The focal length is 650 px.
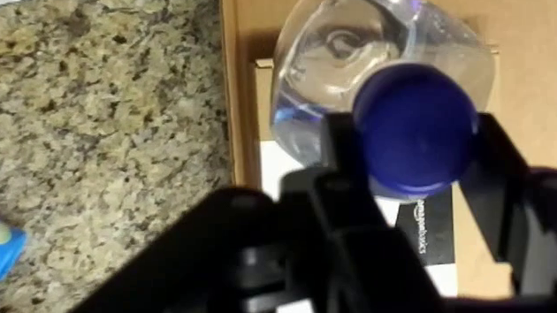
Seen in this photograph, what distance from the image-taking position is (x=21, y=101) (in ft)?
1.43

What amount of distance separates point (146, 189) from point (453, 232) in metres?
0.21

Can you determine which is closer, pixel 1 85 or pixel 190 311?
pixel 190 311

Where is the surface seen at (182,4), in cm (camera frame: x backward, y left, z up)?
(-43.4, 6.5, 10.3)

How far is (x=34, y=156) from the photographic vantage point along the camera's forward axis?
1.454 ft

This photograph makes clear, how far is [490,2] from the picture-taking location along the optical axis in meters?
0.44

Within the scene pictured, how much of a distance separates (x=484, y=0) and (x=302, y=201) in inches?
14.04

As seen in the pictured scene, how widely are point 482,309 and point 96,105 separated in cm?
38.0

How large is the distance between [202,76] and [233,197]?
0.33m

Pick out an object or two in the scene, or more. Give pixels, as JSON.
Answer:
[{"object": "clear water bottle", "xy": [336, 44]}]

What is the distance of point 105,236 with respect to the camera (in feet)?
1.49

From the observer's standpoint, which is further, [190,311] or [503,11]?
[503,11]

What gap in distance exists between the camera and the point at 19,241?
432 millimetres

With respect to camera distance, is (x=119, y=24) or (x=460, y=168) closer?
(x=460, y=168)

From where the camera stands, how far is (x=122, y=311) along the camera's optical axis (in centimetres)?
9.5

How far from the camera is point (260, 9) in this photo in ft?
1.41

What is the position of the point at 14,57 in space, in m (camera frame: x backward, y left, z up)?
(-0.432, 0.175, 0.066)

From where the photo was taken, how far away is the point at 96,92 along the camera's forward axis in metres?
0.44
